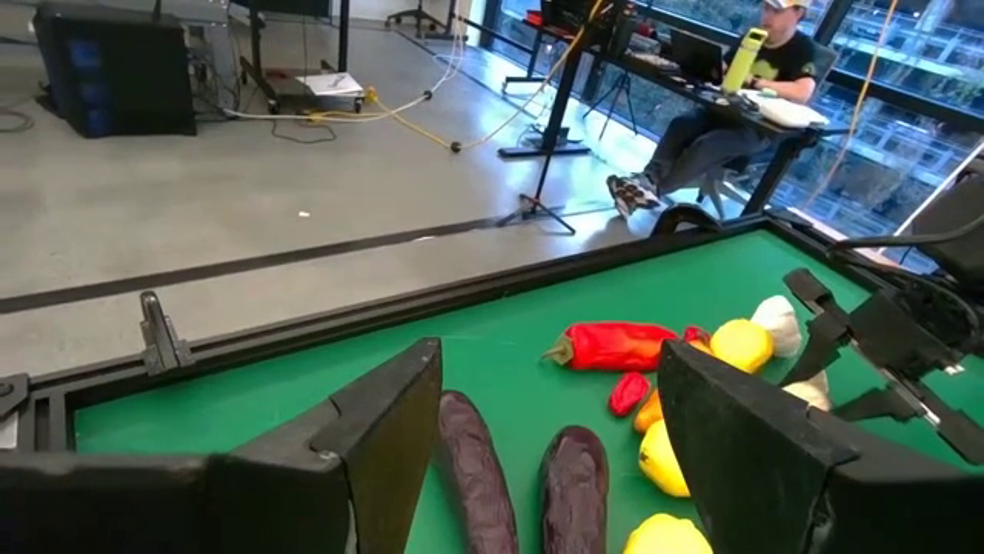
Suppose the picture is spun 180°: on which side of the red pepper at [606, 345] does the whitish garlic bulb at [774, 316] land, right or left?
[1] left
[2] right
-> 1
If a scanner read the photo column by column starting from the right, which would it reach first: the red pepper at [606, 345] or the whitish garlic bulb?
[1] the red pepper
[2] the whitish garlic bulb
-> 2
